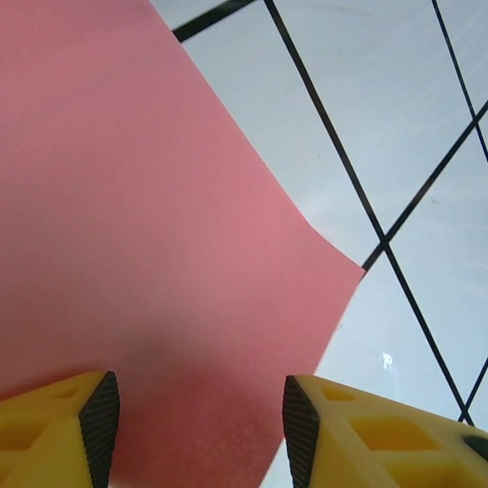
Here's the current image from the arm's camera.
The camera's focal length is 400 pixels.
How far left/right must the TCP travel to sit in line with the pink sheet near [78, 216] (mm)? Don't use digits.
left twenty-nine millimetres

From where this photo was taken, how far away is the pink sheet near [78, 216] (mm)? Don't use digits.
ninety-three millimetres

